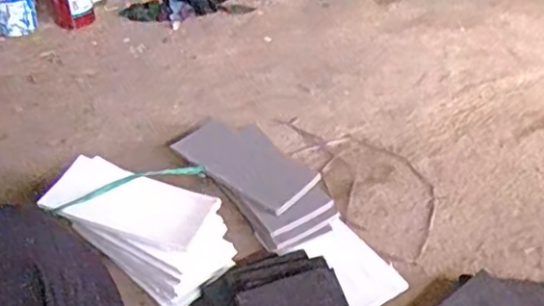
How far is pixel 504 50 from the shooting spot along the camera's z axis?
1.413 meters

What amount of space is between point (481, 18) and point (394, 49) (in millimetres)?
253

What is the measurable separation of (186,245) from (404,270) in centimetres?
35.6

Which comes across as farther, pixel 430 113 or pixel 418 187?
pixel 430 113

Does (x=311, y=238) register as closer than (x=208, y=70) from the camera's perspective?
Yes

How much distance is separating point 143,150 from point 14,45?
566 millimetres

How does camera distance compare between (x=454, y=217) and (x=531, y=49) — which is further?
(x=531, y=49)

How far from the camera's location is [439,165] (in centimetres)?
115.5

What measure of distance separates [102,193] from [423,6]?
1043 millimetres

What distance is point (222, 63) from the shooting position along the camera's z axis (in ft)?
4.628

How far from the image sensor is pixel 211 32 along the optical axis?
4.994 feet

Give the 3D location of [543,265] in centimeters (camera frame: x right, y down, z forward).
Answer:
(43.4, 17.9, 97.3)

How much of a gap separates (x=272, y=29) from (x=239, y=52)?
0.139 metres

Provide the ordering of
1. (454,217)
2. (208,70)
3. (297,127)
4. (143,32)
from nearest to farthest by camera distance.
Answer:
1. (454,217)
2. (297,127)
3. (208,70)
4. (143,32)

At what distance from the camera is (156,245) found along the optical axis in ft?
2.944

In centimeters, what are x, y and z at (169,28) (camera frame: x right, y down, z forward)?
(-27.5, -33.5, 154.9)

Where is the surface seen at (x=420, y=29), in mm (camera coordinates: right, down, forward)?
(381, -319, 1510)

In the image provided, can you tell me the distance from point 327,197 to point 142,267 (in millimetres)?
342

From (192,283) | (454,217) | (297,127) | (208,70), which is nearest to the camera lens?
(192,283)

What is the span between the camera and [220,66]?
4.572 ft

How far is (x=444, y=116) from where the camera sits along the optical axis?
126.4 cm

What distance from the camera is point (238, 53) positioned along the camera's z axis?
144.0 cm

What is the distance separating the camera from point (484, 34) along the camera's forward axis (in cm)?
146.0
